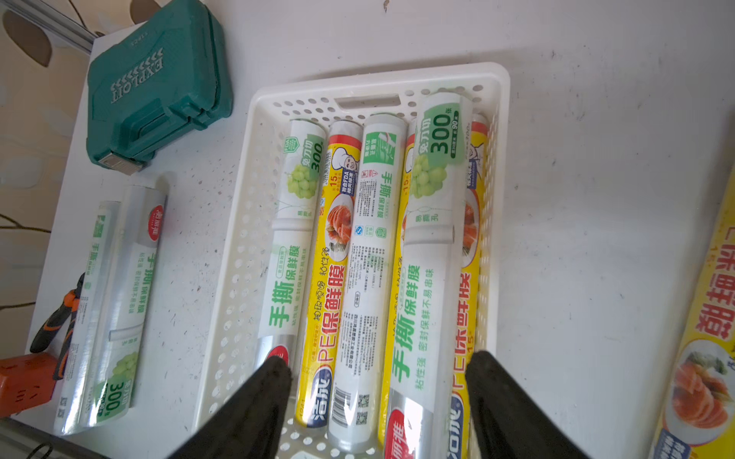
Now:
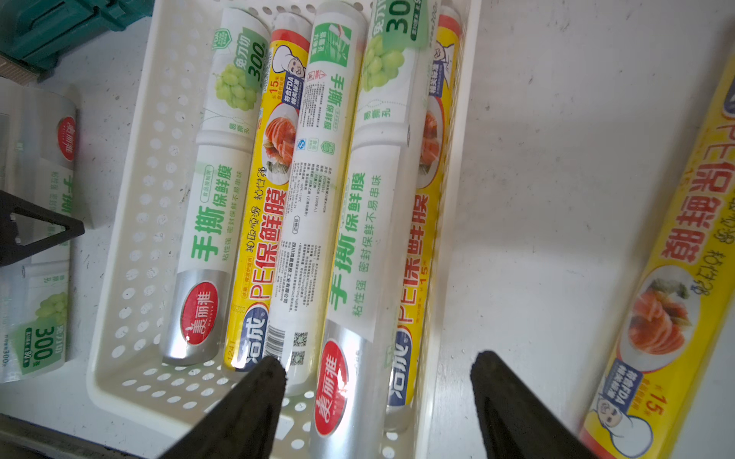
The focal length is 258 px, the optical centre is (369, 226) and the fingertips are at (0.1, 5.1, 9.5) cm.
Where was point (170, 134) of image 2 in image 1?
[252, 223]
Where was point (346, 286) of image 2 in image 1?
[408, 362]
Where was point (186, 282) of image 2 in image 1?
[264, 346]
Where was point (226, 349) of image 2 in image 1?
[297, 405]
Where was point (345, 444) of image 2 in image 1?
out of view
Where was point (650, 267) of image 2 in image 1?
[687, 339]
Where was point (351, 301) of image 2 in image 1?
[414, 376]
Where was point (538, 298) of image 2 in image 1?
[579, 363]
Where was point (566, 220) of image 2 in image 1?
[599, 290]
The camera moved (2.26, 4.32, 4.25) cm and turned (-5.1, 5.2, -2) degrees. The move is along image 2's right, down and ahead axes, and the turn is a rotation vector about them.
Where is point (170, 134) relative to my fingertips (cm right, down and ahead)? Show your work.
Same point in image 1: (252, 223)
Lens distortion: small, but non-square pixels can throw off triangulation
Depth ~ 22.8 cm
Right of the camera ~ -17.7 cm
Down from the camera ~ -7.6 cm
Offset = (right, down, depth) - fingertips = (-17.7, -7.6, 22.8) - (0.1, 5.1, 9.5) = (-17.8, -12.7, 13.3) cm
Between the fingers? no
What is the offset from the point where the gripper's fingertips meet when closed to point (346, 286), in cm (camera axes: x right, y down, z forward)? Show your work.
Same point in image 1: (408, 362)
Lens distortion: small, but non-square pixels can throw off triangulation
Depth ~ 16.0 cm
Right of the camera ~ -1.4 cm
Down from the camera ~ 3.5 cm
Offset = (right, down, depth) - fingertips = (-1.4, 3.5, 16.0) - (0.1, 5.1, 9.5) = (-1.5, -1.6, 6.5) cm
Between the fingers? no
